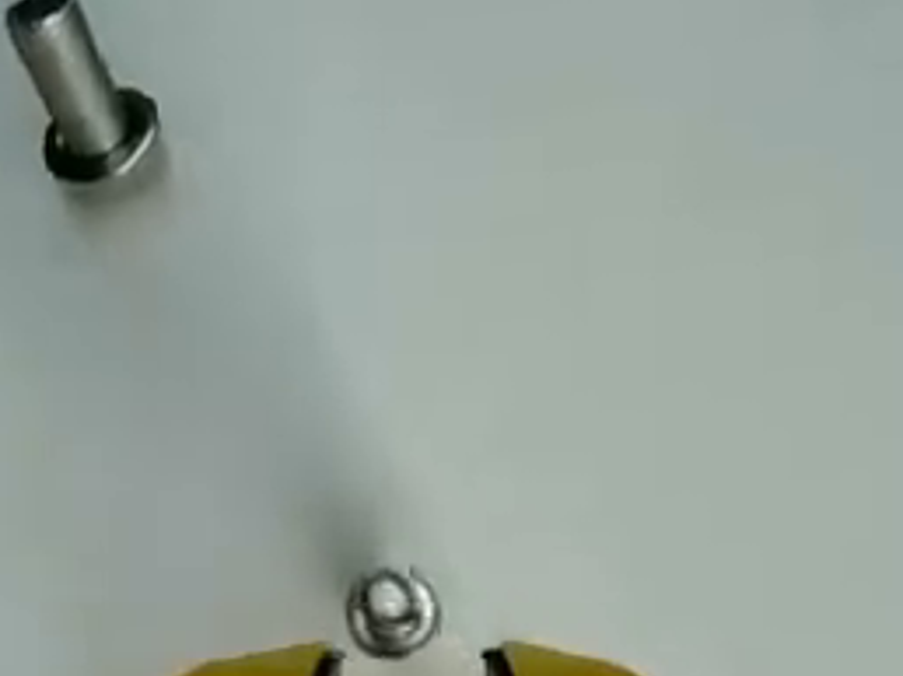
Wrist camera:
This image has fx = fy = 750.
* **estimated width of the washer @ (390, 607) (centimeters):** 2.0
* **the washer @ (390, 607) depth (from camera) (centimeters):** 15.8
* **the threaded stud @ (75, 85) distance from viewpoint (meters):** 0.172
